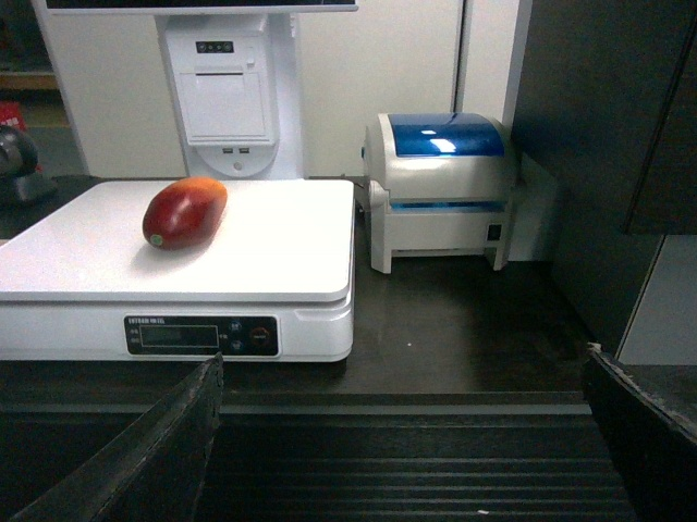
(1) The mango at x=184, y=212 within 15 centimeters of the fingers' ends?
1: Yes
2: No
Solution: 2: No
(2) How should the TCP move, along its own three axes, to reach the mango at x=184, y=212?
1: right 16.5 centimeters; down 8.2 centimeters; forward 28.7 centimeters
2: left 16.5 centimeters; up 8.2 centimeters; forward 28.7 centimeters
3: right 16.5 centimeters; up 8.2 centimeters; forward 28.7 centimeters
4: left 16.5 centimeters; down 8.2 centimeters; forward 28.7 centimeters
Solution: 4: left 16.5 centimeters; down 8.2 centimeters; forward 28.7 centimeters
